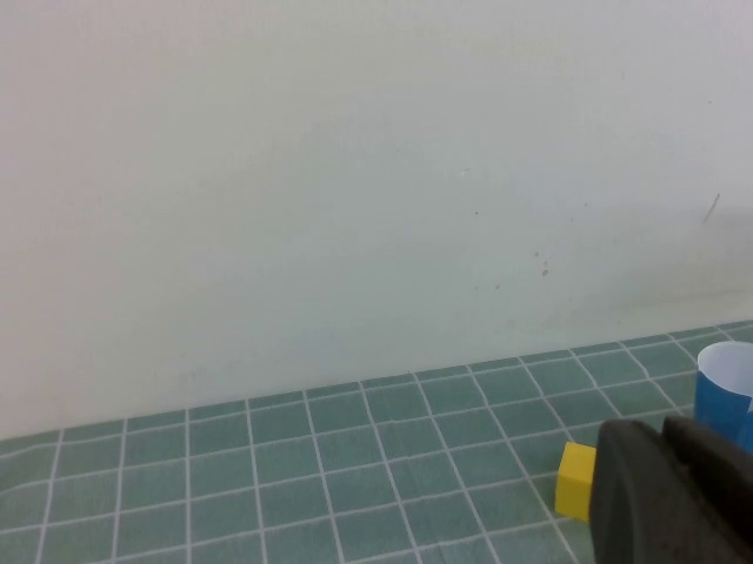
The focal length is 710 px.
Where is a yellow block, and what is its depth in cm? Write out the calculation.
Position in the image: (579, 457)
Edges: (570, 516), (579, 444)
Apparent size = √((579 − 570)² + (516 − 444)²) = 73 px
Real size ≈ 5.3 cm
Distance = focal length × real size / apparent size = 710 × 5.3 / 73 = 51.5 cm
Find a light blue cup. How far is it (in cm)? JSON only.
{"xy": [725, 363], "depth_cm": 46.3}
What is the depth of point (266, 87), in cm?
53.1
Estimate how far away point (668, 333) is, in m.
0.755
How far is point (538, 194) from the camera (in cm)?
63.6
